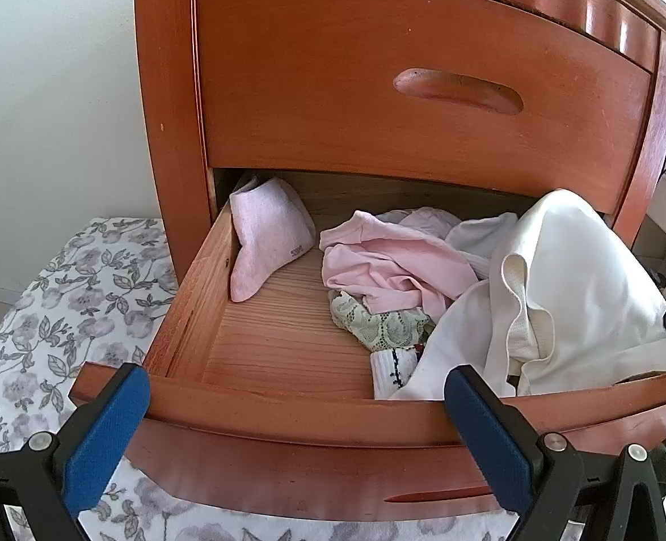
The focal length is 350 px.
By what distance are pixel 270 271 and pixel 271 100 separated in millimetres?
142

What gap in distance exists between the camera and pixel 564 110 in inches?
8.28

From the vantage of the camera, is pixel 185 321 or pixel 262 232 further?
pixel 262 232

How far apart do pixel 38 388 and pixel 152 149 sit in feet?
1.297

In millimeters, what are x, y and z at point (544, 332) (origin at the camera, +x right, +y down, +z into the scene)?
(153, 44, 213)

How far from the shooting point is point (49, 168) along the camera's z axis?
635 mm

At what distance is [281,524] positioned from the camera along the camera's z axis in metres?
0.279

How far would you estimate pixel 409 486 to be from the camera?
0.133 metres

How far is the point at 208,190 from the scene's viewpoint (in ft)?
0.859

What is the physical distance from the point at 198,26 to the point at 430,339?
0.882ft

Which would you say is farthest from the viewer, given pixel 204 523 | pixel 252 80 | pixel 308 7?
pixel 204 523

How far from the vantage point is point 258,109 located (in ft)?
0.740

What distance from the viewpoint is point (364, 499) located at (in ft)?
0.489

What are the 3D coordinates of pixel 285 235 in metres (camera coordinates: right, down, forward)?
(-0.041, -0.031, 0.303)

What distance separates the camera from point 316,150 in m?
0.246

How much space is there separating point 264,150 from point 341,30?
10.7 centimetres

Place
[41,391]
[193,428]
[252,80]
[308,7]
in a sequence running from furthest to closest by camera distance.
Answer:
[41,391]
[252,80]
[308,7]
[193,428]

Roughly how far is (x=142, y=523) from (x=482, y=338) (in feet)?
1.210

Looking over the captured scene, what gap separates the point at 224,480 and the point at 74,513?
107 mm

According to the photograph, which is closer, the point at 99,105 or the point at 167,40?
the point at 167,40

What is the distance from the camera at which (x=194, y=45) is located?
0.623 ft

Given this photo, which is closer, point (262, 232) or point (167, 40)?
point (167, 40)

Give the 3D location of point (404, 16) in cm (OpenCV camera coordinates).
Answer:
(5.2, -16.6, 18.2)
